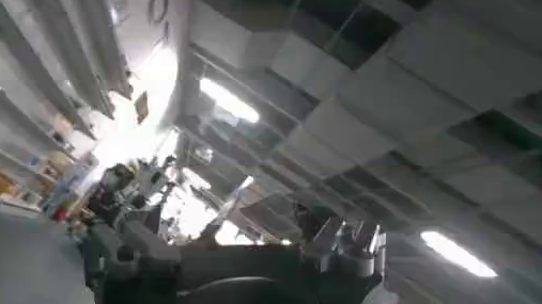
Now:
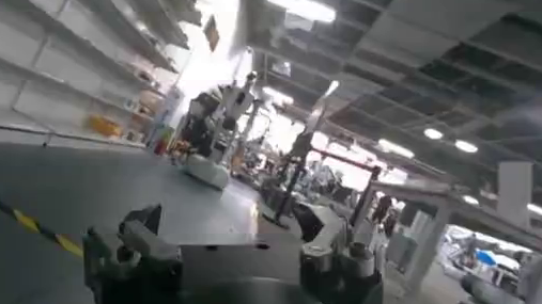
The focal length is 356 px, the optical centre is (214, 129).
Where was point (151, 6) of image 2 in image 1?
[82, 71]
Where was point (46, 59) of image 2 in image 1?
out of view
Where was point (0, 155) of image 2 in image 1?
out of view
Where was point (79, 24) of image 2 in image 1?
out of view
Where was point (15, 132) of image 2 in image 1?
out of view
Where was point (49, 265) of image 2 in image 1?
out of view
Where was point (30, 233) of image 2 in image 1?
out of view
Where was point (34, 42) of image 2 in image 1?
out of view
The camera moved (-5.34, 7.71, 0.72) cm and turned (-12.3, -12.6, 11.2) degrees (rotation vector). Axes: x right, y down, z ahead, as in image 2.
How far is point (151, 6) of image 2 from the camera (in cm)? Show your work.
Match in image 1: (82, 71)
Lens distortion: small
Corrected for the turn = (82, 71) rotated by (12.3, 12.6, -11.2) degrees = (145, 14)
Parallax in y = 14 - 6 = 8 px, too small to triangulate
Estimated depth ≈ 316.0 cm
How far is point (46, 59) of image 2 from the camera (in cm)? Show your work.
Match in image 1: out of view, so can't triangulate
Estimated depth ≈ 241.3 cm
